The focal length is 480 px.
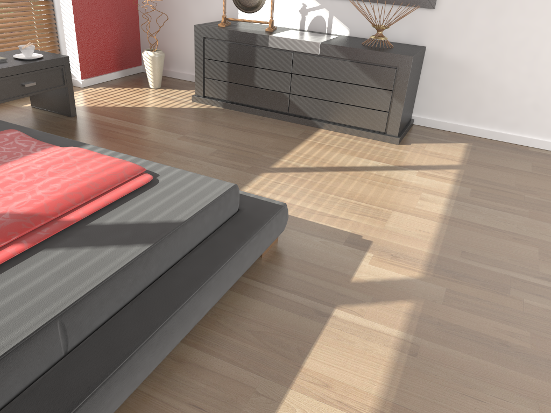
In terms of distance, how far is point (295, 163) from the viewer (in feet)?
9.69

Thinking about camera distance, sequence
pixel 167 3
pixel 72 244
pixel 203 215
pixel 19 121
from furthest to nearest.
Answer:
1. pixel 167 3
2. pixel 19 121
3. pixel 203 215
4. pixel 72 244

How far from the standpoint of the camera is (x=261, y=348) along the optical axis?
156cm

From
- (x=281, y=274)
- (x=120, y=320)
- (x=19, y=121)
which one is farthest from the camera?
(x=19, y=121)

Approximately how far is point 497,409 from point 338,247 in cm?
92

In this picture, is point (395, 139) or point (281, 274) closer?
point (281, 274)

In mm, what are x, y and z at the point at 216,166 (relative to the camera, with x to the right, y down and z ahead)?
(-353, -238, 2835)

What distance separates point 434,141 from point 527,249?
56.5 inches

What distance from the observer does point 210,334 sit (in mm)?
1602

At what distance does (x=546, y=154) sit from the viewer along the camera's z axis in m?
3.41

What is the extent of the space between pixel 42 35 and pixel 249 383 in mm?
3595

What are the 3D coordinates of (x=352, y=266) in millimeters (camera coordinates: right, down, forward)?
(325, 253, 2009)

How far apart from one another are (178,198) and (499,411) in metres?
1.26

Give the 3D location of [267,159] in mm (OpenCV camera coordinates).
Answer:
(-49, -295, 2985)

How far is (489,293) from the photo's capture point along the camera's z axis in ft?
6.25

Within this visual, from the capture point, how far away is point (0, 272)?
132cm

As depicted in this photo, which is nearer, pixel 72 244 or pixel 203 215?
pixel 72 244

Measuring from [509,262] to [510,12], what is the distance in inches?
79.9

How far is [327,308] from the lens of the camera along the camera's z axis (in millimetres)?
1760

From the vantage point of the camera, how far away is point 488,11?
3318 millimetres

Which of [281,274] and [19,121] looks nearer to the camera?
[281,274]

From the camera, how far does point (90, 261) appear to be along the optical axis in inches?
55.2

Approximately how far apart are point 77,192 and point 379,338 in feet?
3.83
